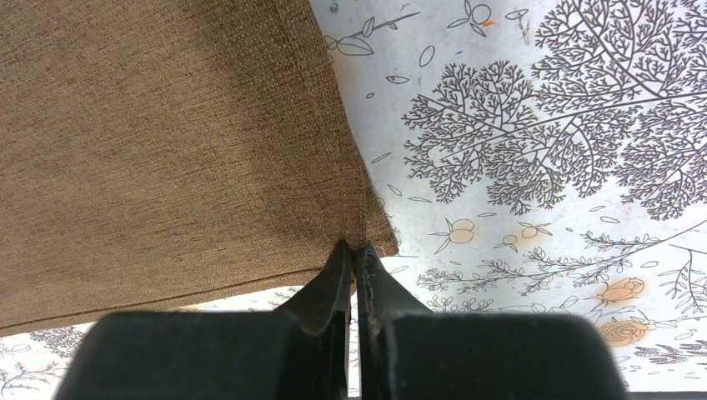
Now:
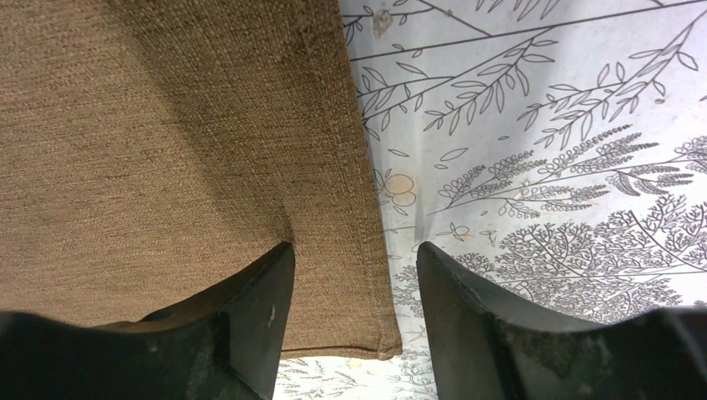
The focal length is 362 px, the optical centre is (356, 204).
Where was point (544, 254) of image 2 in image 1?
[600, 54]
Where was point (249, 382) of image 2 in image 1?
on the gripper
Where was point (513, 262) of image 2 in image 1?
[557, 75]
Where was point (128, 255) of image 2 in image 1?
[91, 106]
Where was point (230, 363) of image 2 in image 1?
on the gripper
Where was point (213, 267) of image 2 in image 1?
[185, 119]
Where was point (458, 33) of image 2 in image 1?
out of view
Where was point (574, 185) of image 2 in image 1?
out of view
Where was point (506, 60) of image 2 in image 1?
out of view
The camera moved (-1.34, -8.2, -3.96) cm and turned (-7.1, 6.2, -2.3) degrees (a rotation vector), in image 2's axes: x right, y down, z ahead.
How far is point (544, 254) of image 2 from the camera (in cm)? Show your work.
Match in image 1: (600, 54)
Lens distortion: small
With the camera's turn undone = (600, 54) rotated by (7.1, -6.2, 2.3) degrees = (565, 20)
Disparity in y = 20 - 254 = -234 px
Pixels from centre = 20 - 204 = -184 px
Depth = (focal length * move down - pixels from centre * move ahead) / disparity = (362 * (-8.2) - (-184) * (-3.96)) / (-234) = (-2968.4 - 728.64) / (-234) = -3697.04 / (-234) = 15.8 cm
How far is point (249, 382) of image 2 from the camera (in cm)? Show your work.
Match in image 1: it moves with the camera, so can't triangulate
Depth by eye ≈ 9.0 cm
